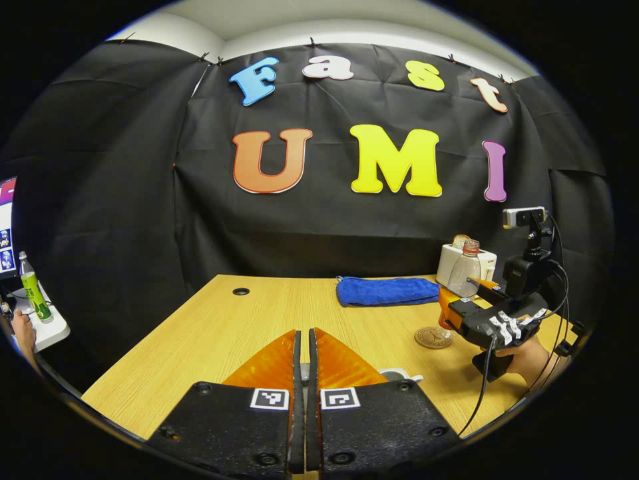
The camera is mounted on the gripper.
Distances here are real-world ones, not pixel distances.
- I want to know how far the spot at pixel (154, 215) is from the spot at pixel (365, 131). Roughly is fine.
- Going straight from the spot at pixel (154, 215) to the spot at pixel (365, 131) covers 84 cm.
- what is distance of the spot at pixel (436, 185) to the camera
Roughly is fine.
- Along the camera's viewing axis, the spot at pixel (436, 185) is 67 cm out.
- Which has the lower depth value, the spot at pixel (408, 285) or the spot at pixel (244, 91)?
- Between the spot at pixel (408, 285) and the spot at pixel (244, 91), the one more in the foreground is the spot at pixel (408, 285).
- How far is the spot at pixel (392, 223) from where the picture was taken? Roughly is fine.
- The spot at pixel (392, 223) is at a depth of 70 cm.
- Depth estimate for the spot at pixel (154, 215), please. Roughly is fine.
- Looking through the camera, the spot at pixel (154, 215) is about 59 cm away.
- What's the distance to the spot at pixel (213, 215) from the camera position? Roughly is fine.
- In this image, the depth of the spot at pixel (213, 215) is roughly 71 cm.
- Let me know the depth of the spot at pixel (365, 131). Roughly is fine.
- In this image, the depth of the spot at pixel (365, 131) is roughly 68 cm.
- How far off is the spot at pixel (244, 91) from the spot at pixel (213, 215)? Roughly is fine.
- Going straight from the spot at pixel (213, 215) to the spot at pixel (244, 91) covers 67 cm.
